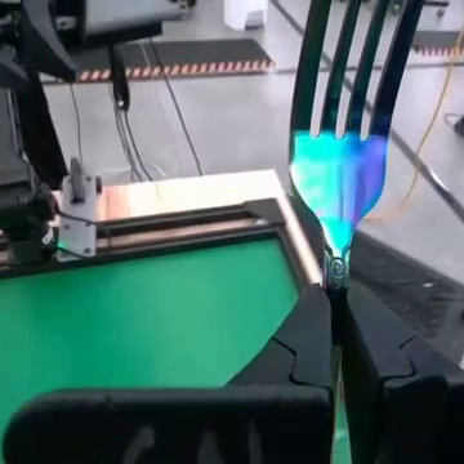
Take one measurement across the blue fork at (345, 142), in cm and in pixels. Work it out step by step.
Physical span: about 2.6 cm
Edge pixels: (290, 130), (387, 151)
Span in pixels = sqrt((387 - 290)^2 + (151 - 130)^2) = 99 px
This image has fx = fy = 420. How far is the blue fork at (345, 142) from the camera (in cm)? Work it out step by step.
Depth = focal length * physical span / span in pixels = 420 * 2.6 / 99 = 11.0 cm
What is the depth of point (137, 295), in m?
0.588
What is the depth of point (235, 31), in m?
3.278
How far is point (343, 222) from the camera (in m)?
0.107
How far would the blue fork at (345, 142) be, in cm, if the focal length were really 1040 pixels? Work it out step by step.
Depth = focal length * physical span / span in pixels = 1040 * 2.6 / 99 = 27.3 cm
